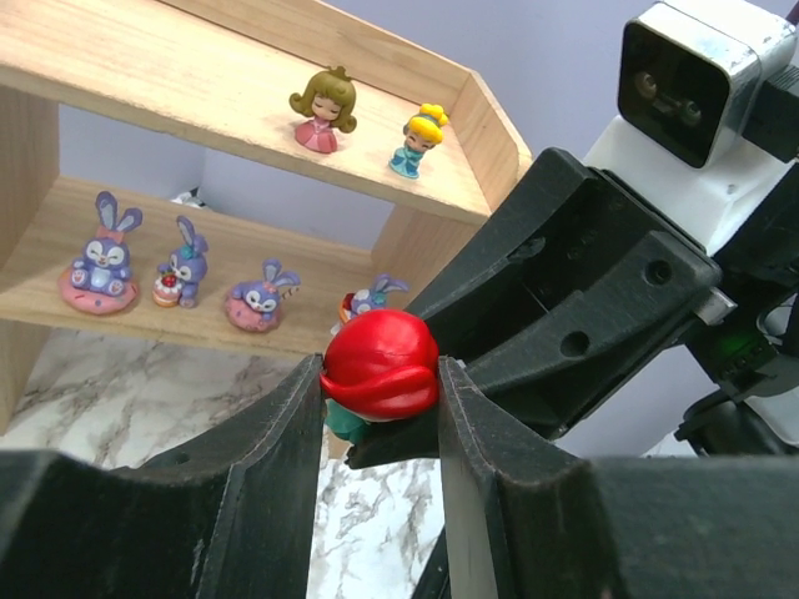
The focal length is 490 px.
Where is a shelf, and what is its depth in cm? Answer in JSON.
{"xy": [251, 112], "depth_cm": 36.0}
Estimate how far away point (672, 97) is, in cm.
14.8
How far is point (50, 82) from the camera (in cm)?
28.8
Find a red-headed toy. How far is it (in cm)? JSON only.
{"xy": [381, 365], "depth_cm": 13.2}
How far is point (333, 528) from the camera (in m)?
0.614
